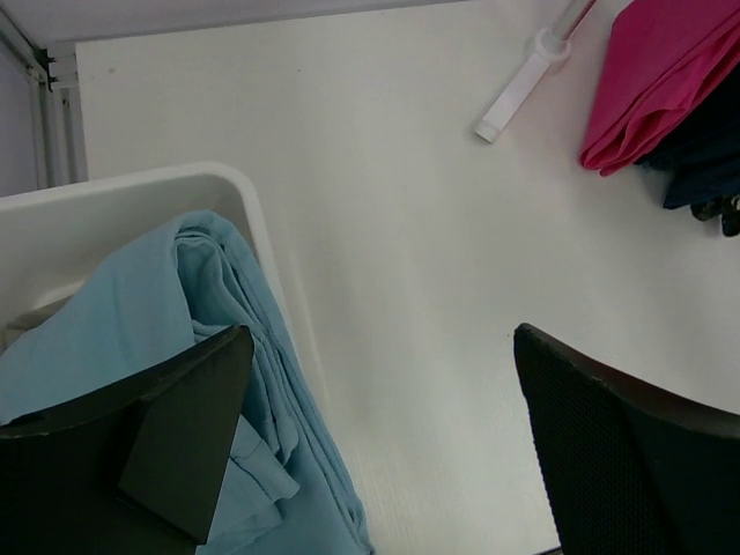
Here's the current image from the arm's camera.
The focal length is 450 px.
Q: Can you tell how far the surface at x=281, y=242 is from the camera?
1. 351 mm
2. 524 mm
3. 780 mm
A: 2. 524 mm
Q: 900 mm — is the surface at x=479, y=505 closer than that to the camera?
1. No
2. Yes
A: 2. Yes
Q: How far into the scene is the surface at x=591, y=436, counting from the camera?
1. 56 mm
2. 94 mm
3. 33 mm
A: 2. 94 mm
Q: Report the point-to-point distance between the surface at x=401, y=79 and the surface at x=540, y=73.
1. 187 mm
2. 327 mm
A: 1. 187 mm
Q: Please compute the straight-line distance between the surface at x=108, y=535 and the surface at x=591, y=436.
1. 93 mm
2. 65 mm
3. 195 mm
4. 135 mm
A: 1. 93 mm
